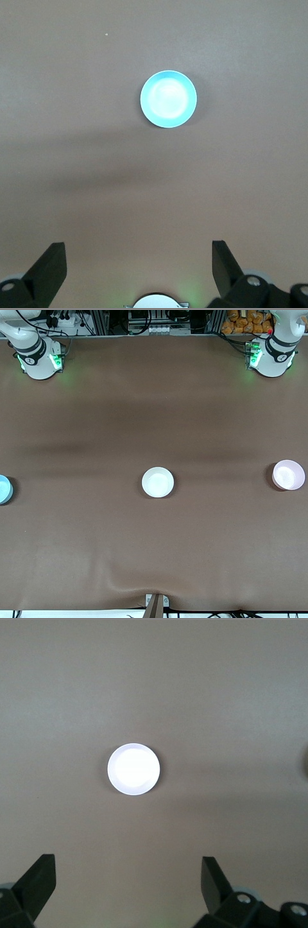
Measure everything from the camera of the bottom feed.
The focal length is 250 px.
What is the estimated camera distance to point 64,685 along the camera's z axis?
1.894ft

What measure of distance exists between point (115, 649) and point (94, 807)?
0.379 metres

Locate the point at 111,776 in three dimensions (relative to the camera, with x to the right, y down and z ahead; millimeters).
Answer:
(-101, 5, 582)

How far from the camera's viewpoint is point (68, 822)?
61.8 cm

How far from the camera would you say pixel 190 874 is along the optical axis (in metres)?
0.648

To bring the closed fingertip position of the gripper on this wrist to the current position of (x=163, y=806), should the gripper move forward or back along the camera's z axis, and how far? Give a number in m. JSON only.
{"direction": "forward", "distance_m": 0.461}

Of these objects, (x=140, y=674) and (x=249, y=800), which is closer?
(x=140, y=674)

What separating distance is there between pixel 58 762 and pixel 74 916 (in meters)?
0.415

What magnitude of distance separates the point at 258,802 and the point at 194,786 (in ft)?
0.552

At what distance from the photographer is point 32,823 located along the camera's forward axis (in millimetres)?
614

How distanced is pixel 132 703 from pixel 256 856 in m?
0.498

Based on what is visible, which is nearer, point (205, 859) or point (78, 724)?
point (205, 859)

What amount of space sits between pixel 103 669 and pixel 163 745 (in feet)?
0.750

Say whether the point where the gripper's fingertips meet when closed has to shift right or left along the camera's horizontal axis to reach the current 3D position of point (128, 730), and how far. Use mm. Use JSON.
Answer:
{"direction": "left", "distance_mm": 45}

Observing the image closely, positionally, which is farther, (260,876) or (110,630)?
(260,876)

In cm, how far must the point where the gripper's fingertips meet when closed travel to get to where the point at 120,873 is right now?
52.0

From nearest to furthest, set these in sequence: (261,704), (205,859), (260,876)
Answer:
1. (205,859)
2. (261,704)
3. (260,876)

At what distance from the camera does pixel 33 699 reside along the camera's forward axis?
57.8 cm

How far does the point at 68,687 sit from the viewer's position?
0.578m

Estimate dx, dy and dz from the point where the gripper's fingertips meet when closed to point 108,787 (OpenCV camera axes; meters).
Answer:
(-0.097, -0.031, 0.450)

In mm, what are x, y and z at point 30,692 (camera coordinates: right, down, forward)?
(-292, -192, 576)

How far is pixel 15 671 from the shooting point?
568 mm

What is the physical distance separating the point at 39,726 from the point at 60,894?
43.8cm

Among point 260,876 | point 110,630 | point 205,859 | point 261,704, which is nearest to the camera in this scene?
point 205,859

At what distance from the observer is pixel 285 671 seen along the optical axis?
0.596 meters

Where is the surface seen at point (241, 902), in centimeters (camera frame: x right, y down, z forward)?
(3.7, 5.4, 10.4)

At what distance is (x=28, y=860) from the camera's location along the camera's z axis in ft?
2.052
